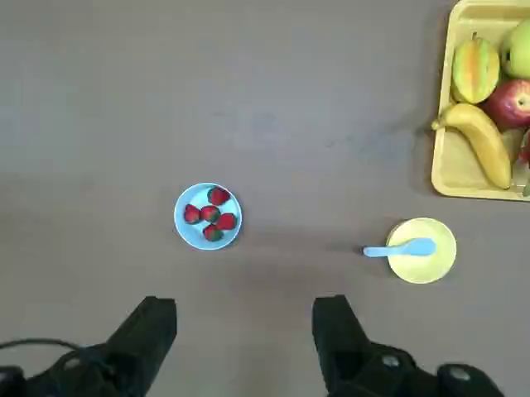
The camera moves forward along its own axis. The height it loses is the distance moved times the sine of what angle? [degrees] 84°
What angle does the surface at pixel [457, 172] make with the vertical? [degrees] 89°
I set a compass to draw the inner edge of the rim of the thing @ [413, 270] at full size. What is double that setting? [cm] 10.8 centimetres
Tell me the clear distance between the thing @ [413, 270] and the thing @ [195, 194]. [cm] 25.8 centimetres
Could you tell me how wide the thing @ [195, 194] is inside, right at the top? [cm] 10.6 centimetres
